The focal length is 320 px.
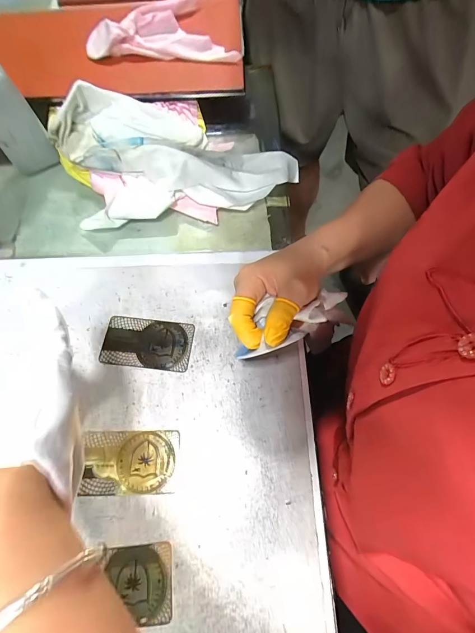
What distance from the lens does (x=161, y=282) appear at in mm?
339

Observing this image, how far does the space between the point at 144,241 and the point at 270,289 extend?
0.181 meters

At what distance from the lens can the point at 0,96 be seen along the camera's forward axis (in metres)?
0.332

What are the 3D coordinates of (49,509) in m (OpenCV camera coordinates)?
(-0.087, 0.090, 0.149)

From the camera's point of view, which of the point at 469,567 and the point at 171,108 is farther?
the point at 171,108

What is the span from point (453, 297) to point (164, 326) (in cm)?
24.1

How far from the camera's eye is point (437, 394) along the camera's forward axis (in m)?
0.152

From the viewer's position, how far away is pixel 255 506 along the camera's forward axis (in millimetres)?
255

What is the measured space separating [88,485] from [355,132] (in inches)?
25.10

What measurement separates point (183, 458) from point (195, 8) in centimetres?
62.5

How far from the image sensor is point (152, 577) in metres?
0.239

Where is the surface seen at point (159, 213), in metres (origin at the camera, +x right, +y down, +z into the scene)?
(-0.092, -0.122, 0.380)

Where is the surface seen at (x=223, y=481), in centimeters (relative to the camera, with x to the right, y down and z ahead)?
(-1.2, 13.5, 26.2)

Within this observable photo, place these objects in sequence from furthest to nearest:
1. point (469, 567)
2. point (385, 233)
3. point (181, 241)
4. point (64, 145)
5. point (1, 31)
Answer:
point (1, 31) > point (64, 145) > point (181, 241) > point (385, 233) > point (469, 567)

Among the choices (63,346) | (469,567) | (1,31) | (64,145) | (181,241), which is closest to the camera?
(469,567)

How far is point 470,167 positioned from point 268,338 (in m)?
0.158

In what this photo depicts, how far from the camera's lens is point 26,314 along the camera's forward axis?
1.110 feet

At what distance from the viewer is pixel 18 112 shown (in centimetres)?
35.4

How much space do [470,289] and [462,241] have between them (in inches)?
1.02

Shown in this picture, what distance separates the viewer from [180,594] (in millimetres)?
235

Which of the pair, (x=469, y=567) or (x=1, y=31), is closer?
(x=469, y=567)

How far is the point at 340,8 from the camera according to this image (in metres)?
0.429

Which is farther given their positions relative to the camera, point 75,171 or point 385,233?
point 75,171
